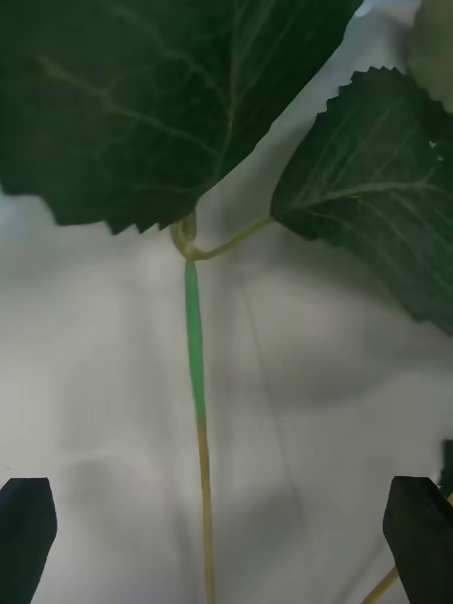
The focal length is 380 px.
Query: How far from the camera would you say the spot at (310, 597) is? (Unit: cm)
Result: The depth is 13.7 cm.
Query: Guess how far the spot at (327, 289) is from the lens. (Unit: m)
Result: 0.126 m or so.
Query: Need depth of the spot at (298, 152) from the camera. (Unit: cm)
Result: That's 9.6 cm.
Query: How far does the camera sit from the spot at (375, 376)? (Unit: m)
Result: Looks like 0.131 m.
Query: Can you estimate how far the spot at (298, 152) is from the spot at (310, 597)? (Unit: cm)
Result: 15.3 cm or so.
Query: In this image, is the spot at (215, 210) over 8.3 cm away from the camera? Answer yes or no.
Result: yes
